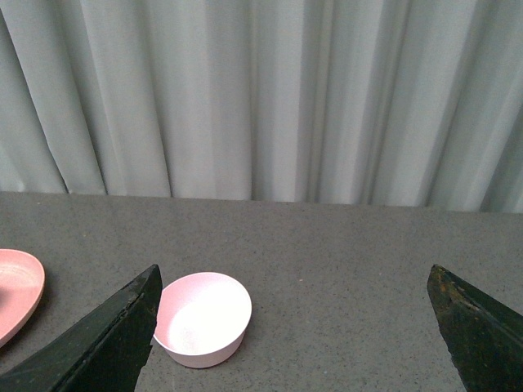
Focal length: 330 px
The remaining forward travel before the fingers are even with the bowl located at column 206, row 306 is 23.9 centimetres.
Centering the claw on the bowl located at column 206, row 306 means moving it 8.5 centimetres left and 28.3 centimetres down.
